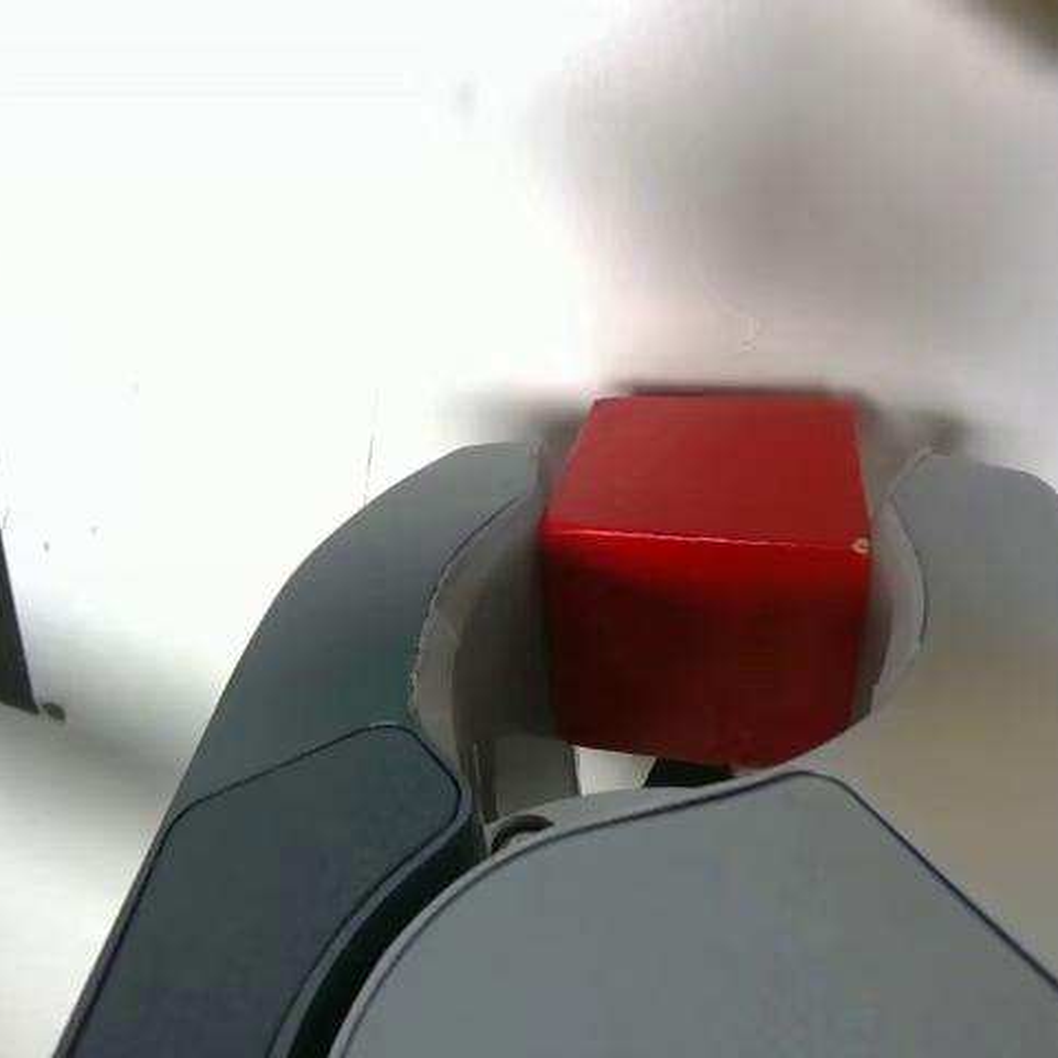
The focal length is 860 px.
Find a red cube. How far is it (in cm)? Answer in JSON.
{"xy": [708, 571], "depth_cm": 10.4}
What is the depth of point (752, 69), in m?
0.123
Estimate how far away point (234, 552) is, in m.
0.198
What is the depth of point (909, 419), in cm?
14.7
